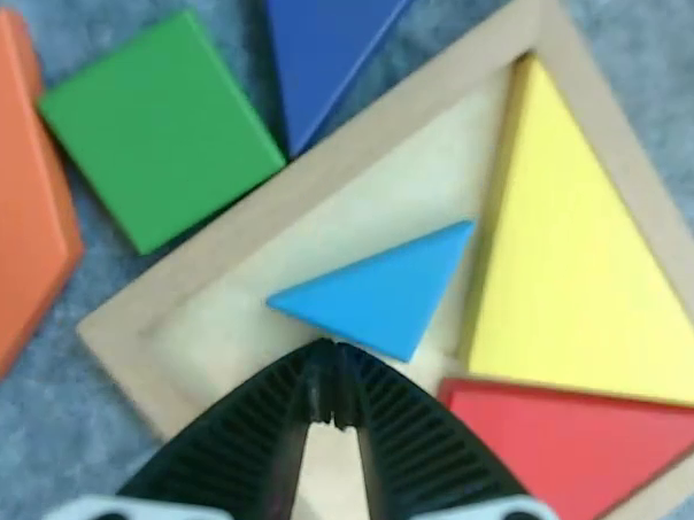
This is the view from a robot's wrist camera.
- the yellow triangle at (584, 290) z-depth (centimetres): 11.2
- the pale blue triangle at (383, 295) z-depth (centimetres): 11.1
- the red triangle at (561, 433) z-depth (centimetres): 11.8
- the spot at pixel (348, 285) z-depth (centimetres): 11.1
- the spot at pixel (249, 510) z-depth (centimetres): 7.9
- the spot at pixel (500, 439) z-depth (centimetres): 11.7
